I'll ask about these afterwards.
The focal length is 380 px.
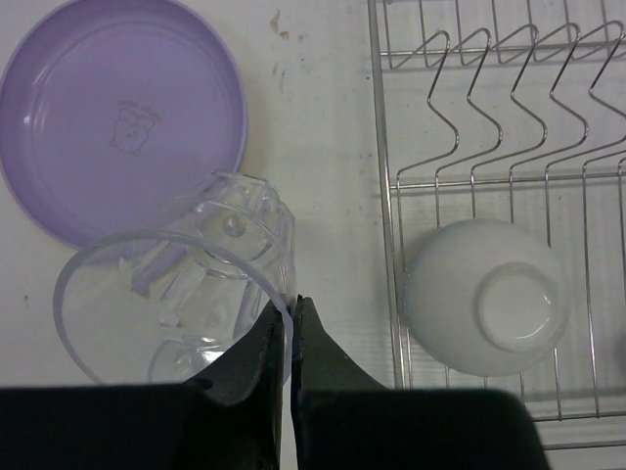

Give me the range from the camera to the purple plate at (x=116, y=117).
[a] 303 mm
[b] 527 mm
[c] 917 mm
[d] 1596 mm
a
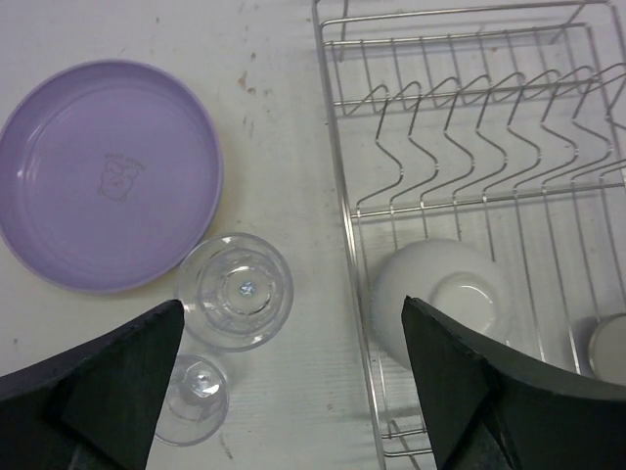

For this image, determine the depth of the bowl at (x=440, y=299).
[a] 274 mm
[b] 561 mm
a
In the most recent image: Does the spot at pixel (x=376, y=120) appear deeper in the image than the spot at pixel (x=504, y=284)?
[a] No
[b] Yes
b
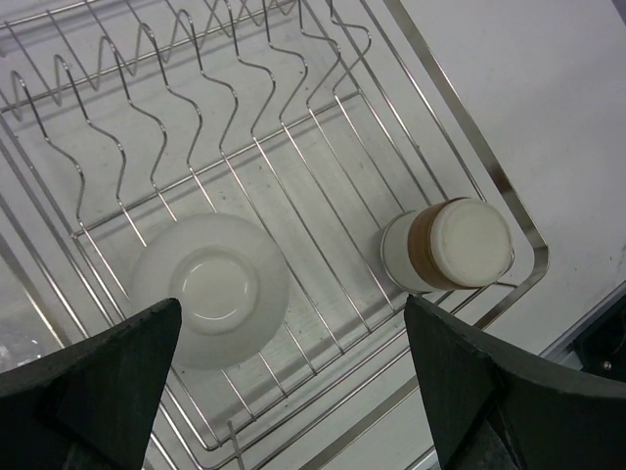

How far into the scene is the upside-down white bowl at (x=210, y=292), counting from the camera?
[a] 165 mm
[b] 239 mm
b
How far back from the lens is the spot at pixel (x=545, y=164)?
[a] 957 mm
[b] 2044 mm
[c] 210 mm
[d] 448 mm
d
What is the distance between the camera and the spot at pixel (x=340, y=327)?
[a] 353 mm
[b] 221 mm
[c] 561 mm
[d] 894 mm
a
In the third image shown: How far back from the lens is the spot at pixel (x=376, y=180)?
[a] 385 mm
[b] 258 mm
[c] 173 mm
a
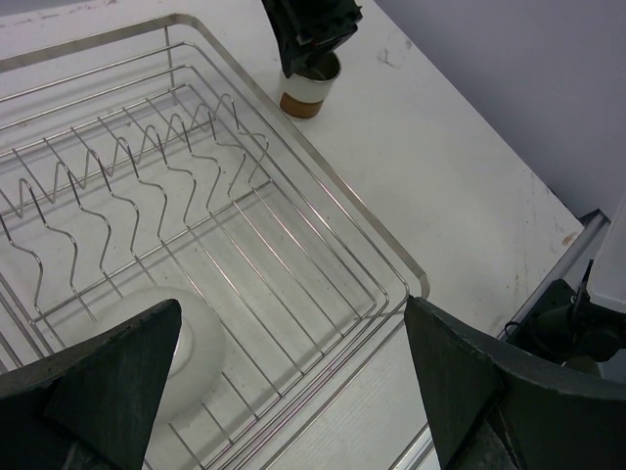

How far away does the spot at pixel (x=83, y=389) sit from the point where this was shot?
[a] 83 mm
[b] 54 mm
a
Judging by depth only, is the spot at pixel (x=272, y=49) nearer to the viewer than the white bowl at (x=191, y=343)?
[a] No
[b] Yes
a
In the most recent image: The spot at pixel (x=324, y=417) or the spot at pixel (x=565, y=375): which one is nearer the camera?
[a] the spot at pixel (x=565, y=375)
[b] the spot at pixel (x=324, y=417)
a
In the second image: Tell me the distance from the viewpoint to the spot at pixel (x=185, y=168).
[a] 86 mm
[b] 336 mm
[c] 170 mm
b
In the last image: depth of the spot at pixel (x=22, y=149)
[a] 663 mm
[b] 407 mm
b
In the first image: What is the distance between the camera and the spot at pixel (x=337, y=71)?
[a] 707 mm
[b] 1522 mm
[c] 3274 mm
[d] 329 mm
d
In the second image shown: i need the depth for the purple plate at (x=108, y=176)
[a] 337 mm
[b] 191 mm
a
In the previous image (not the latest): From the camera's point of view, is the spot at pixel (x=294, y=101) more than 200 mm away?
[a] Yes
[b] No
a
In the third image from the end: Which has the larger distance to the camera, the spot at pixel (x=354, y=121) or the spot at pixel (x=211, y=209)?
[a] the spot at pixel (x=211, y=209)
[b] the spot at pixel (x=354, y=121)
b
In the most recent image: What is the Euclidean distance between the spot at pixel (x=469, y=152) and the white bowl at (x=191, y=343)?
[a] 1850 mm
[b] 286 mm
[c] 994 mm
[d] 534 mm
d
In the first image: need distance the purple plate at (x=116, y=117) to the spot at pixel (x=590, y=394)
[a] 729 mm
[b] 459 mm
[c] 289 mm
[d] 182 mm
b
